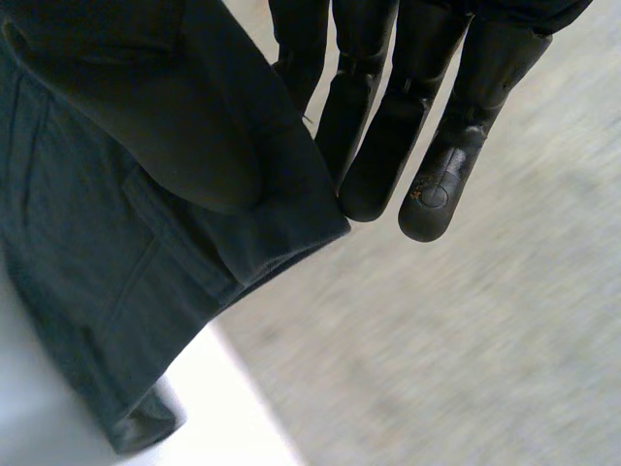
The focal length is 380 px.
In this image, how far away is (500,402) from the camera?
1.775ft

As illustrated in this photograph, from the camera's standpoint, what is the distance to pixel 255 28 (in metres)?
0.668

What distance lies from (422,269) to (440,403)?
19.9cm

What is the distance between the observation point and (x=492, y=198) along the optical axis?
55.0 centimetres

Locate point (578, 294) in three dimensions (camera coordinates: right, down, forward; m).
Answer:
(0.370, 0.088, 0.515)

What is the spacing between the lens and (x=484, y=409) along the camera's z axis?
546 mm

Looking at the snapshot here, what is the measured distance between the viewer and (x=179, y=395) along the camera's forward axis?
0.508m

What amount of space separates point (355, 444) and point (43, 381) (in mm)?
441

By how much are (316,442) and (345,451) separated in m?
0.048

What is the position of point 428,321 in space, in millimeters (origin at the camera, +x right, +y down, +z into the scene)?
(177, 134, 556)

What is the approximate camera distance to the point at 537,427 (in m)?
0.537

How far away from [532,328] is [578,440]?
16.7 cm

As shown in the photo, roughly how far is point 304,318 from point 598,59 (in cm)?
56.1

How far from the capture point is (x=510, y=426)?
0.540m

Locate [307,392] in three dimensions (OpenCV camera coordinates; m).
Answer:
(0.000, 0.259, 0.607)

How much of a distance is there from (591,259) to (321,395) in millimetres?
434

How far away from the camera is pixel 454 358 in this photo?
1.806 feet

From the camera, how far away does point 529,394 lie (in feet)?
1.747
